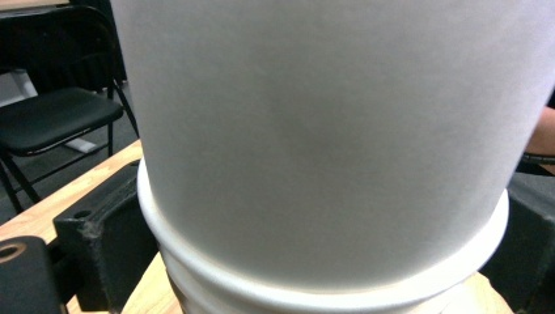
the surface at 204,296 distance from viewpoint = 0.062 m
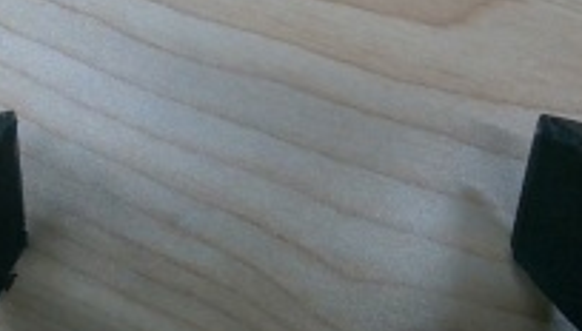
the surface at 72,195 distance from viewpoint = 0.103 m
